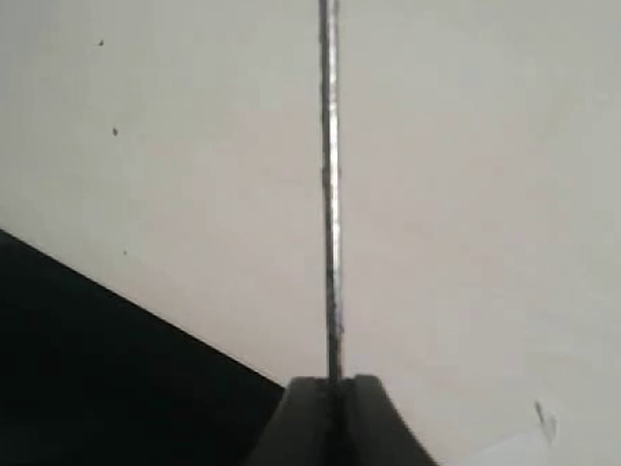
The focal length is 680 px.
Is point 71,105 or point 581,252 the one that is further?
point 71,105

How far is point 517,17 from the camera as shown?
0.754 ft

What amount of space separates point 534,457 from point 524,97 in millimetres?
125

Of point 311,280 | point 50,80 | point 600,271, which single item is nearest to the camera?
point 600,271

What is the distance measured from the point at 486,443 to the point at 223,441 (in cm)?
9.9

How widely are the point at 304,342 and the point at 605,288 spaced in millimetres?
108

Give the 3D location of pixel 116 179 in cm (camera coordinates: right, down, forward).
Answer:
(-7.6, -2.1, 27.2)

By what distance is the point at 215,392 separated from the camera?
0.265 metres

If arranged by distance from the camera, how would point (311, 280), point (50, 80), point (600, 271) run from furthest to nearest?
point (50, 80) → point (311, 280) → point (600, 271)

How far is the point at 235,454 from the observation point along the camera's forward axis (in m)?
0.265

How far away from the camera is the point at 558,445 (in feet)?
0.779

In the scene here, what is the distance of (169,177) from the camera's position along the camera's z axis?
0.266 meters

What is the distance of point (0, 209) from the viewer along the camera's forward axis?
0.286 metres

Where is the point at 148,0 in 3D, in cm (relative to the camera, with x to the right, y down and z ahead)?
(-6.1, -8.8, 26.3)

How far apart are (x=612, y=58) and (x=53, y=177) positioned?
0.213 metres

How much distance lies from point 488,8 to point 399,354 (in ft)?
0.410

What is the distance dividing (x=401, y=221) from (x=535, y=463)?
9.8 centimetres

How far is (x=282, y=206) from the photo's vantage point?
256 millimetres

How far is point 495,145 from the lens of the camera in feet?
0.770

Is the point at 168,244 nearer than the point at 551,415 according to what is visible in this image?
No

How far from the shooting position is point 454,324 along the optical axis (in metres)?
0.243

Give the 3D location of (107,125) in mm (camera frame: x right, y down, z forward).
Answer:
(-80, -42, 271)

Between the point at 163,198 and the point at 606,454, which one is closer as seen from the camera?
the point at 606,454
